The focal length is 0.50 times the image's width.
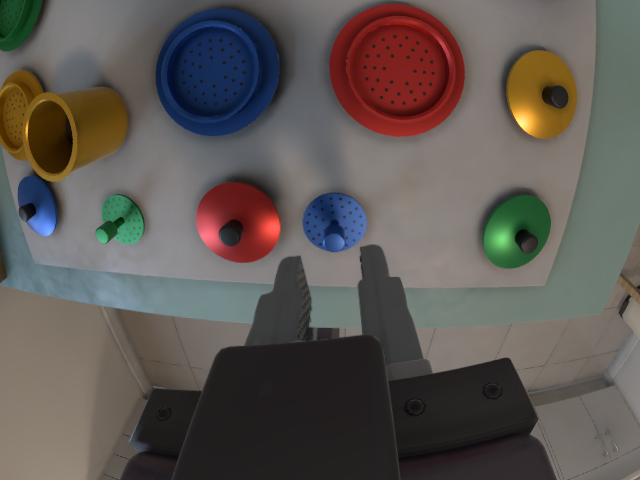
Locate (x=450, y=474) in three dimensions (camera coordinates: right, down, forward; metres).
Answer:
(0.023, 0.042, 0.044)

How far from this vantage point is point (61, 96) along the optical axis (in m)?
0.126

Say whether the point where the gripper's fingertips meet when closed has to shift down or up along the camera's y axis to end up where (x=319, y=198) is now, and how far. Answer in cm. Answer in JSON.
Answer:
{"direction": "up", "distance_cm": 4.3}

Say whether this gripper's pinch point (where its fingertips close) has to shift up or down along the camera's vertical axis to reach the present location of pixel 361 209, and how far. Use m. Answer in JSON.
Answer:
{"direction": "up", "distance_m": 0.037}

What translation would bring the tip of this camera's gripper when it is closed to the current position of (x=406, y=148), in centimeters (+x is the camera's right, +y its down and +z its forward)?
(4.6, -7.3, 2.9)

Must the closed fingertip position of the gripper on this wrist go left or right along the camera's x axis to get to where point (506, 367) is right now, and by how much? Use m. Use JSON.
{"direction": "right", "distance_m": 0.036}

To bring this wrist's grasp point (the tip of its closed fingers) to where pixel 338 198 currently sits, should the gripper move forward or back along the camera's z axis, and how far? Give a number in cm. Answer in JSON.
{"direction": "forward", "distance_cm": 4.3}

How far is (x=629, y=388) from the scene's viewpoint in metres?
1.256

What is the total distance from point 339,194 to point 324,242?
35 millimetres

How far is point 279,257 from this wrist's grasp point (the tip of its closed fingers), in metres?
0.077

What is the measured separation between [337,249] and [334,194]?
3.6cm

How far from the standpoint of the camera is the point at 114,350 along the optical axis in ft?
4.425

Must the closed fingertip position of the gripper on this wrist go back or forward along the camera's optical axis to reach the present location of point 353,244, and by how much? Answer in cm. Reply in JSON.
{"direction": "forward", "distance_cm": 5.7}

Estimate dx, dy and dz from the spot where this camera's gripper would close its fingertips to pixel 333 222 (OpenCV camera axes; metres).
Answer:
(0.001, -0.028, 0.046)

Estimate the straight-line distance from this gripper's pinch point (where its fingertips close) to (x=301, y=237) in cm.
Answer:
6.6

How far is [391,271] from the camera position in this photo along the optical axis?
22.6cm

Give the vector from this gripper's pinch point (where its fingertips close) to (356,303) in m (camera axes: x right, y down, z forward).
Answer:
(0.022, 0.034, 0.099)

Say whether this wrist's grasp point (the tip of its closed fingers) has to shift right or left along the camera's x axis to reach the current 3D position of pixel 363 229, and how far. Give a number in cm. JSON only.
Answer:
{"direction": "right", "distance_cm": 2.1}

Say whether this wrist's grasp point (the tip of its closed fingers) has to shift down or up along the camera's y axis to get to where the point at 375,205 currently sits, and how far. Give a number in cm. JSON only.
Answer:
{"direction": "up", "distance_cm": 3.9}

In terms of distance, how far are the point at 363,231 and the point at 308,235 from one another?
0.036 m
